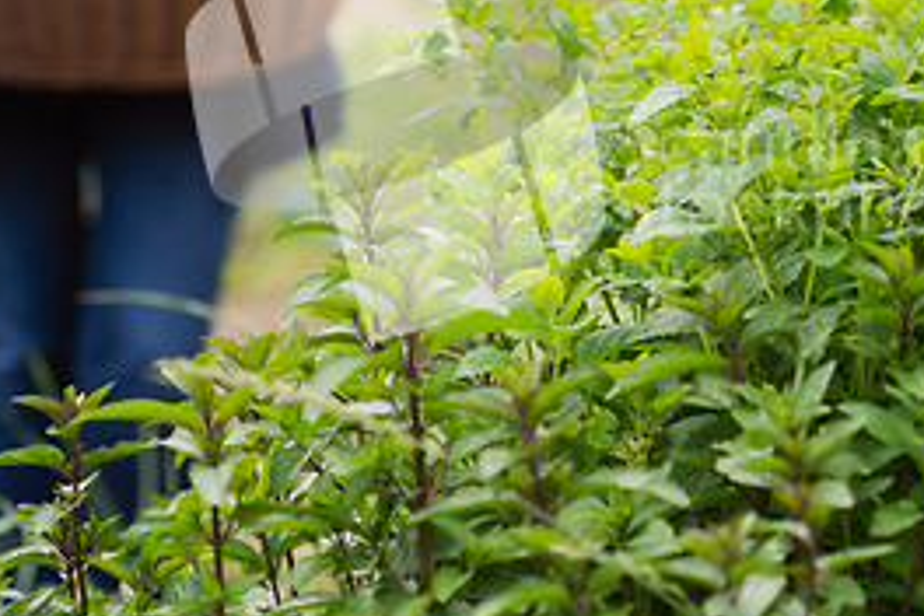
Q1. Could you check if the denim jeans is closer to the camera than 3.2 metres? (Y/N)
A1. Y

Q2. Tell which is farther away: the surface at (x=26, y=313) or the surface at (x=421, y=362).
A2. surface at (x=26, y=313)

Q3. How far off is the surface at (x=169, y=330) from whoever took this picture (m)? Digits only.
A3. 1.85

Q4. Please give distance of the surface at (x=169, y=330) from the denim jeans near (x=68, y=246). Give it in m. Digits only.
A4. 0.19

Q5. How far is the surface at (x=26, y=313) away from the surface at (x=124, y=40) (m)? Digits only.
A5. 0.37

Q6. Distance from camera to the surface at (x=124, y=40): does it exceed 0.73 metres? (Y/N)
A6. Y

